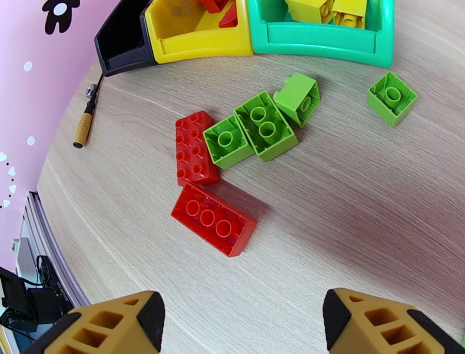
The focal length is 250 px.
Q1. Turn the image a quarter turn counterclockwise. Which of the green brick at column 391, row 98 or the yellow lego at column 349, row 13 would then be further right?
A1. the green brick

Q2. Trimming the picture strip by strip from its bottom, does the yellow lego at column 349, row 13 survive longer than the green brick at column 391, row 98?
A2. yes

